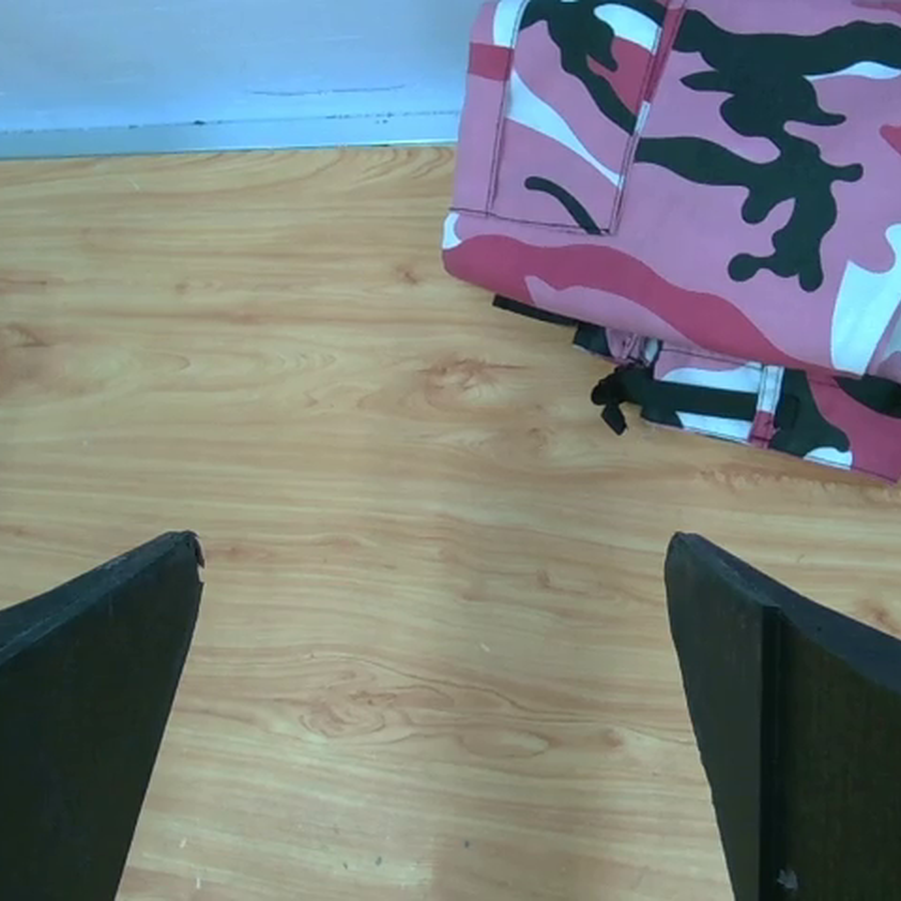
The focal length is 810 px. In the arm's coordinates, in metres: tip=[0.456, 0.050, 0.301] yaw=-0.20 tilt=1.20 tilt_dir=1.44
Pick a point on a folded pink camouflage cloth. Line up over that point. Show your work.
Folded pink camouflage cloth: at (781, 207)
Spot straight below the gripper: (556, 657)
Gap right in the picture ≈ 0.116 m
Gap up in the picture ≈ 0.188 m
Picture right, in the arm's axes = (cos(yaw), sin(yaw)) = (cos(-0.20), sin(-0.20)) = (0.980, -0.199)
Picture up, in the arm's axes = (-sin(yaw), cos(yaw)) = (0.199, 0.980)
Move = gap right × picture right + gap up × picture up = 0.116 × (0.980, -0.199) + 0.188 × (0.199, 0.980) = (0.151, 0.161) m
Target = tip + move = (0.456, 0.050) + (0.151, 0.161) = (0.607, 0.211) m
Length of the move = √(0.151² + 0.161²) = 0.221 m
Lined up before the move (within 0.02 m)? 0.221 ≥ 0.02, so no
